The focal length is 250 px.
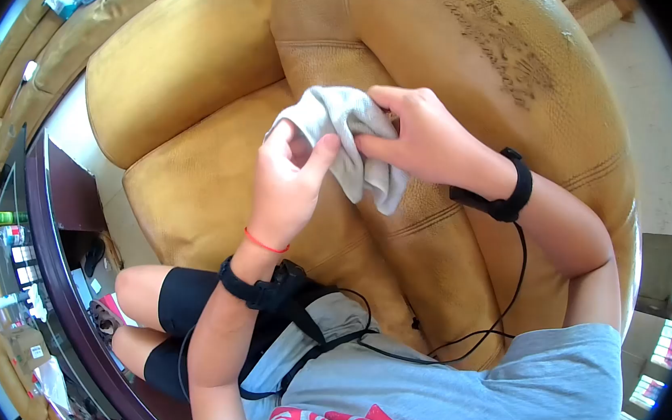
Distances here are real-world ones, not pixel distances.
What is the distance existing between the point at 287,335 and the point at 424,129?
0.376 meters

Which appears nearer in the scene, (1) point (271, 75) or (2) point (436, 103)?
(2) point (436, 103)

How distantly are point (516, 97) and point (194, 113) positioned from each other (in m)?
0.667

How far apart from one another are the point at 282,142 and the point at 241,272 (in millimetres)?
132

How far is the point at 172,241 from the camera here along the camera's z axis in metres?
0.512

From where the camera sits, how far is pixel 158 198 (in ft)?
1.632

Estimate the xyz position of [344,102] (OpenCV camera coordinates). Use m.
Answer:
(0.009, -0.105, 0.227)

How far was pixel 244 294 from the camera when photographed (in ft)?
0.762

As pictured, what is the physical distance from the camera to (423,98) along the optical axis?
189mm

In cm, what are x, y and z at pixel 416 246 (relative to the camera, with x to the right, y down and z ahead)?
(15.9, 7.1, 46.9)

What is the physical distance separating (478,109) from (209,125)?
58.0cm

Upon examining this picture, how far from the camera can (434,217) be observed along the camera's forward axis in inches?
17.28

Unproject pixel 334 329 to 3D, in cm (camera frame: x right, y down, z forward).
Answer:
(-0.1, 21.9, 41.7)

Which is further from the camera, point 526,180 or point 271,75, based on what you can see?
point 271,75

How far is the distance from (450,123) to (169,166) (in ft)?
1.971

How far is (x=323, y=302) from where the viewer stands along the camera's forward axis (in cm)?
43.8

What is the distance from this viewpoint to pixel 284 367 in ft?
1.192

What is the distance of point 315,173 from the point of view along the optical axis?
0.733 feet

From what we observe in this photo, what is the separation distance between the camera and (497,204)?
20.1cm

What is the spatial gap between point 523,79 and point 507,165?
0.131 metres
